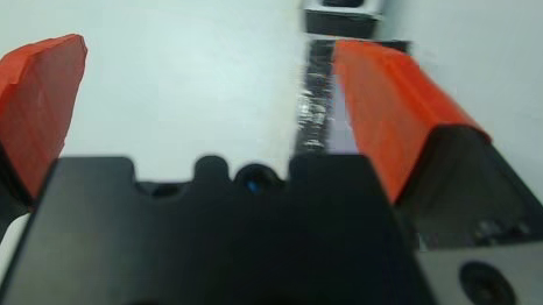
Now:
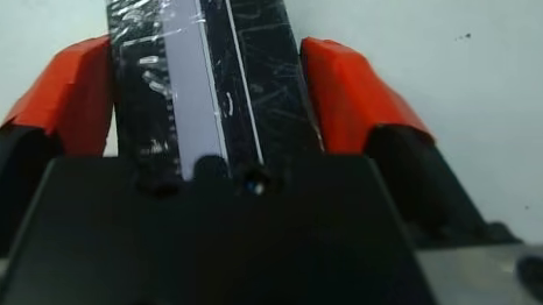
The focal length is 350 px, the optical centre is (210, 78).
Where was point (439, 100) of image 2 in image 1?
hidden
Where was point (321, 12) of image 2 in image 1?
hidden
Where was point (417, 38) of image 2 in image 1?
[499, 113]
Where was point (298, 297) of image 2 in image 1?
on the gripper
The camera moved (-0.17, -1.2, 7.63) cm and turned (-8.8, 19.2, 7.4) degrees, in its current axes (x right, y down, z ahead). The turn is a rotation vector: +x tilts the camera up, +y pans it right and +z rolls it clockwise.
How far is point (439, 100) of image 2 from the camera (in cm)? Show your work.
Match in image 1: hidden, so can't triangulate
Estimated depth ≈ 12.7 cm
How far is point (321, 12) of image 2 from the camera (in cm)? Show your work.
Match in image 1: hidden, so can't triangulate
Estimated depth ≈ 14.7 cm
